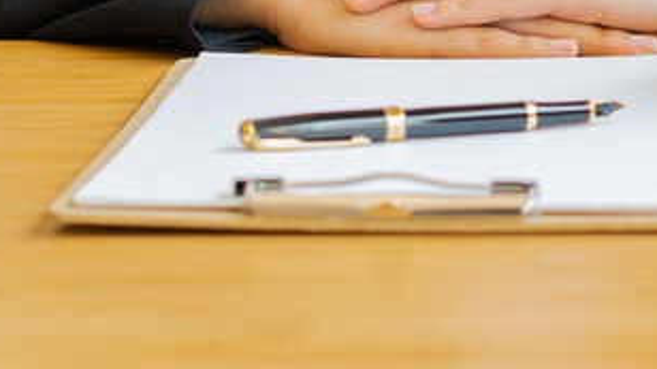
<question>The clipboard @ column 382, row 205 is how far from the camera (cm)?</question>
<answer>It's about 89.8 centimeters away.</answer>
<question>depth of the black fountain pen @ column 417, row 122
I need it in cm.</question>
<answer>The black fountain pen @ column 417, row 122 sits about 97.6 centimeters away.</answer>
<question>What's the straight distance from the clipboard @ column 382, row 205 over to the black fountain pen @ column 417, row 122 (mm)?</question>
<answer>Approximately 82 millimeters.</answer>
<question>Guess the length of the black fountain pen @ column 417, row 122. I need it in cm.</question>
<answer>13.7 centimeters end to end.</answer>
